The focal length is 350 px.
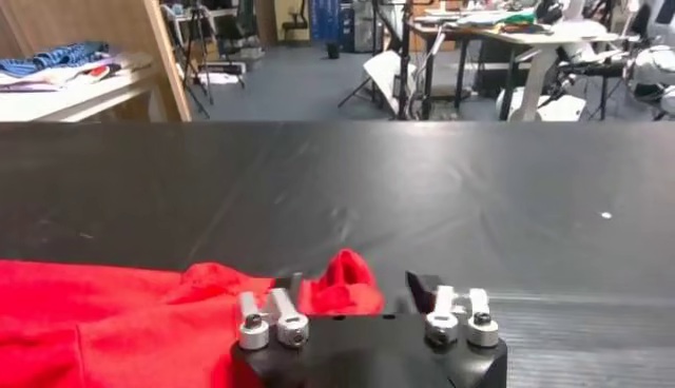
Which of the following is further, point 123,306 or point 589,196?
point 589,196

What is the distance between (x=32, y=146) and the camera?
0.51 meters

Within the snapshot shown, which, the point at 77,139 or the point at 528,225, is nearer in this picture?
the point at 528,225

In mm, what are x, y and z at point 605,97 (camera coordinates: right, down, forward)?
(1976, -761, 2553)

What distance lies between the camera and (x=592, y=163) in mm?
389

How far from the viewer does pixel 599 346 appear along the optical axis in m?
0.20

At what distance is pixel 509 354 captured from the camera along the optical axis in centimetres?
19.8

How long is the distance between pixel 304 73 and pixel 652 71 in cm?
402.1

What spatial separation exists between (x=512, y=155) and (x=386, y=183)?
0.550 ft

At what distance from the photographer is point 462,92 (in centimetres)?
338.6

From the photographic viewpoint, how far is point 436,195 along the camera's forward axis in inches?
13.67

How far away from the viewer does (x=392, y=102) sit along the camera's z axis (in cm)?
306.4

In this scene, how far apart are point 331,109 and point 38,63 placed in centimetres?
260.6

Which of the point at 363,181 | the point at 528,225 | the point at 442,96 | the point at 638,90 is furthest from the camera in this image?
the point at 442,96

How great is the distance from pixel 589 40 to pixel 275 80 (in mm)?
3686

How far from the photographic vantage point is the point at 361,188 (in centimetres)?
36.5

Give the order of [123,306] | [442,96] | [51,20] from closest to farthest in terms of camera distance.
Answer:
1. [123,306]
2. [51,20]
3. [442,96]

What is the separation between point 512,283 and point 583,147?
0.935 feet

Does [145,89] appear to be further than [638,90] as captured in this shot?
No

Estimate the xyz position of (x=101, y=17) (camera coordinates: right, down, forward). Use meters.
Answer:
(-0.865, -0.664, 1.250)

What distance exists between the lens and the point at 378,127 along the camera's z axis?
20.11 inches

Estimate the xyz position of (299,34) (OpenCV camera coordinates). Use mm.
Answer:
(-777, -3163, 6606)

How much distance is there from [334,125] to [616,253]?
1.216ft
